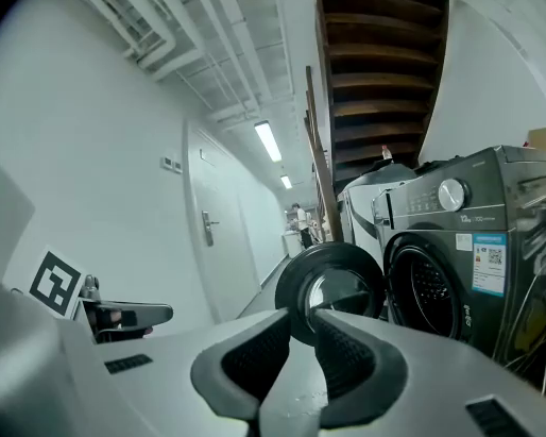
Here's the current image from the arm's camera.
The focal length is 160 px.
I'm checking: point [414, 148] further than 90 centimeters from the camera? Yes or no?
Yes.
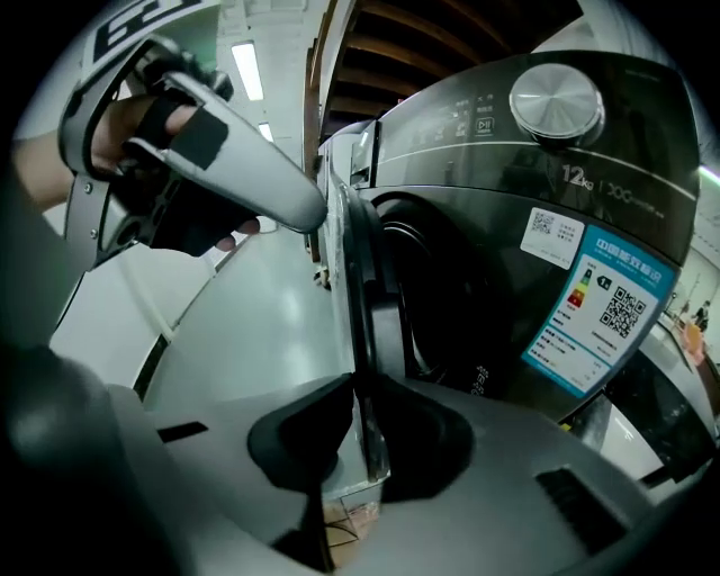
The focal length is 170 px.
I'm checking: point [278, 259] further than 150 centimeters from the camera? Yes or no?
Yes.
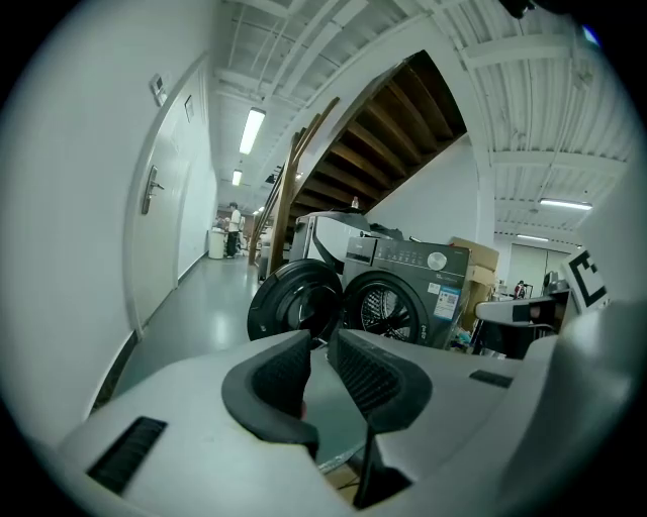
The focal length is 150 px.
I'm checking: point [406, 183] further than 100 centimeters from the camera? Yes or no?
Yes.
